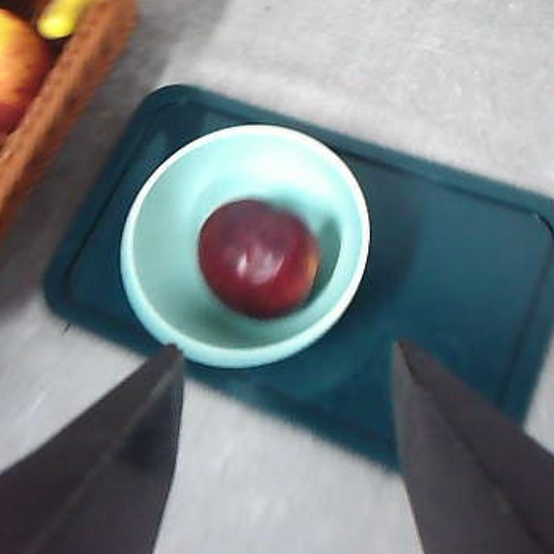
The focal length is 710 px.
**Question:** Teleop here, how wide is the bowl at 273,164 so I can set the jaws? Reply in plain English.
**Answer:** The bowl at 273,164 is approximately 4.7 in in width.

**Question:** Camera-to-dark tray range? Reply in plain English.
**Answer:** Measured from the camera, the dark tray is 15.0 in away.

